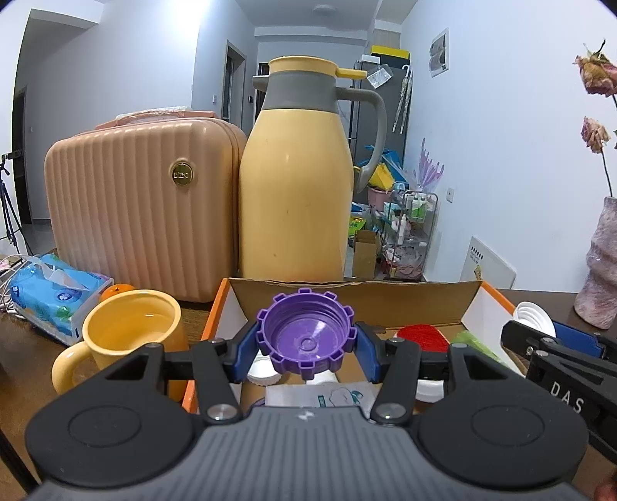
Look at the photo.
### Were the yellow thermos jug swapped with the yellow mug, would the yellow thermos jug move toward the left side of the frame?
Yes.

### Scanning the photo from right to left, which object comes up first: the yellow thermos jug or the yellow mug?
The yellow thermos jug.

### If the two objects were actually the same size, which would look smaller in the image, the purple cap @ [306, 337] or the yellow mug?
The yellow mug.

